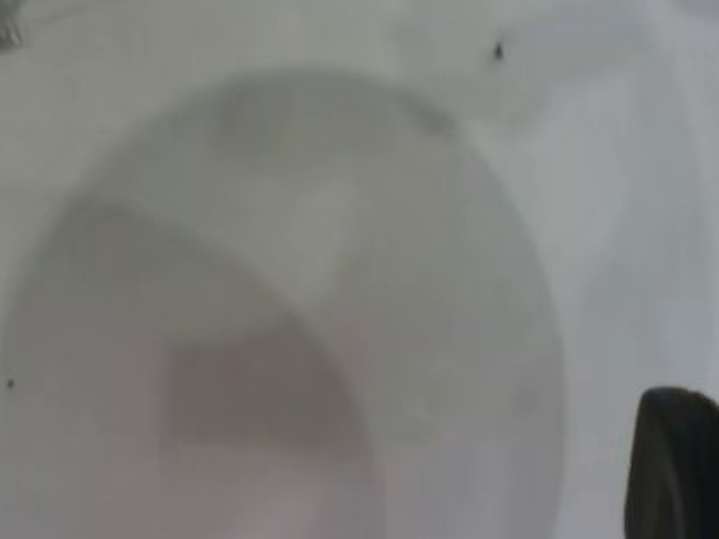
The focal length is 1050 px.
how far apart point (191,72) and point (354,184)
Measure in centimeters. Leave out the unit. 4.7
In this image, is point (191,72) over 30 cm away from the camera? No
Depth order question: does point (122,30) come after point (622,244) going away from the camera? No
camera to point (289,416) distance pls
Measure in centimeters. Leave out the unit. 24.0
What's the depth of point (179,423) in this frame (centimeters)? Leave out the unit. 22.8
